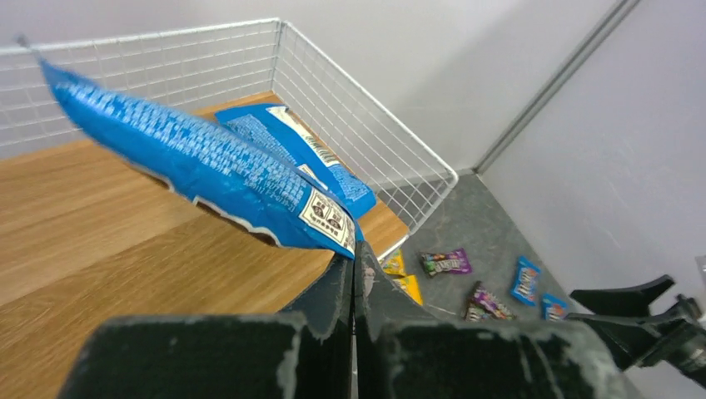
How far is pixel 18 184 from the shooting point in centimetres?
21.4

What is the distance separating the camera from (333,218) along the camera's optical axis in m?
0.119

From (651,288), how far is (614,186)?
40.5 centimetres

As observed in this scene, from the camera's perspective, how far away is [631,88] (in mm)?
751

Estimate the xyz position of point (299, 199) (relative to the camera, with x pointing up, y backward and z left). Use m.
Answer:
(0.000, -0.111, 0.018)

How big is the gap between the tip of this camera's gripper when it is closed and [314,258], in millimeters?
107

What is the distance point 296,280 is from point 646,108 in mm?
842

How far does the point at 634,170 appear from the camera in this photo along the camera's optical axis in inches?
30.33

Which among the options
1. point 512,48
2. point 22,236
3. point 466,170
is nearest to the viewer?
point 22,236

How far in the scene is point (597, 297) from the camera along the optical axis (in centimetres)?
51.2

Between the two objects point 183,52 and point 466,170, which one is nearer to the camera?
point 183,52

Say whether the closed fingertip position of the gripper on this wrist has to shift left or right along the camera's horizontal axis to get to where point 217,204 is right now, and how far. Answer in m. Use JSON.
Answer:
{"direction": "left", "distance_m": 0.038}

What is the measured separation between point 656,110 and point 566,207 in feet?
0.930

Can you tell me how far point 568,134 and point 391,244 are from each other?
0.792 metres

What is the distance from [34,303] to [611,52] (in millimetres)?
997

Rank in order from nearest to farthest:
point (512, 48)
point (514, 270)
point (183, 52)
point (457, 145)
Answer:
1. point (183, 52)
2. point (512, 48)
3. point (514, 270)
4. point (457, 145)

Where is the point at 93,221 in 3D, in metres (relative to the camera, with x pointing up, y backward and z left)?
(-0.013, -0.215, 0.160)

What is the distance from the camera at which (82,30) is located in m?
0.378

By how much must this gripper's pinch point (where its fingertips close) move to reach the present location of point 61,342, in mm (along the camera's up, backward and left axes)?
(-51, -26, 145)

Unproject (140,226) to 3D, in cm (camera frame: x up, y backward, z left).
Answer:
(-1.6, -22.3, 13.6)

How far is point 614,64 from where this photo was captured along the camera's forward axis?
76.9 centimetres

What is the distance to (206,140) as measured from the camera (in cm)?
9.9

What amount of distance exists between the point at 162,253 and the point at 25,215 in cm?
7.7

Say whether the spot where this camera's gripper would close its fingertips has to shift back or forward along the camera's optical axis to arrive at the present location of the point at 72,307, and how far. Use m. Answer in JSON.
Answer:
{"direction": "forward", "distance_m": 0.036}

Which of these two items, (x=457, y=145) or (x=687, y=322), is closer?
(x=687, y=322)

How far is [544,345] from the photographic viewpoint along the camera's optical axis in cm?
3.2

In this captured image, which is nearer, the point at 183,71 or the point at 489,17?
the point at 183,71
